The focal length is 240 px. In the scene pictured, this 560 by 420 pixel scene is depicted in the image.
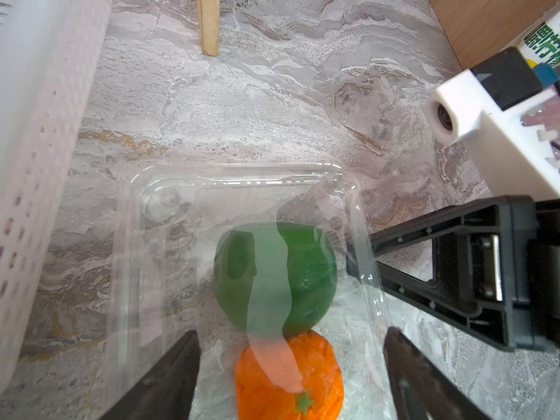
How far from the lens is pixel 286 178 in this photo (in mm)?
211

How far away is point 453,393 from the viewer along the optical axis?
61 mm

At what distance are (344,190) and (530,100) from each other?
13.3cm

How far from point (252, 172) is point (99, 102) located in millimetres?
125

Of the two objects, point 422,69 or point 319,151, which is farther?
point 422,69

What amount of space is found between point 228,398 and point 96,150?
0.183m

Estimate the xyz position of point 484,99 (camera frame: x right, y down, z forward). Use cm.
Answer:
(11.8, -6.0, 12.8)

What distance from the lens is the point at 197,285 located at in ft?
0.548

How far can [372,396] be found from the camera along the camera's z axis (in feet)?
0.568

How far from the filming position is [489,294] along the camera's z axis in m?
0.106

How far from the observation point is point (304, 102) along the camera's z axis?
0.243 metres

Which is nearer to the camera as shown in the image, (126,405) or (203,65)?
(126,405)

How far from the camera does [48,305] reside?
0.475 ft

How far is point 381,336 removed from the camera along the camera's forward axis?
7.38 inches

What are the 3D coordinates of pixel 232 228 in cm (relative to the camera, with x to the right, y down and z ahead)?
(-3.6, 1.3, 18.5)

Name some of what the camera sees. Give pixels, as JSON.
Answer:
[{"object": "green fruit", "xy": [277, 276]}]

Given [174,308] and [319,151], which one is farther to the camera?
[319,151]

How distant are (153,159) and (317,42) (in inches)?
8.95
